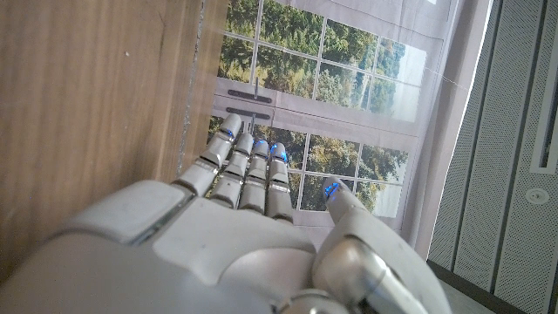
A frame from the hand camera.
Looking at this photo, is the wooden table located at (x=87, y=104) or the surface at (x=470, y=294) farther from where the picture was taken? surface at (x=470, y=294)
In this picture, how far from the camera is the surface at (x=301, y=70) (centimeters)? 59.2
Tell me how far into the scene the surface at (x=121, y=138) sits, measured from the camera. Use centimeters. 13.3
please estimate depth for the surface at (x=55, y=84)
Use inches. 3.1
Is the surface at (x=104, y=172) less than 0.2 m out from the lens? yes
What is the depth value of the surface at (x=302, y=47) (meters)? 0.587
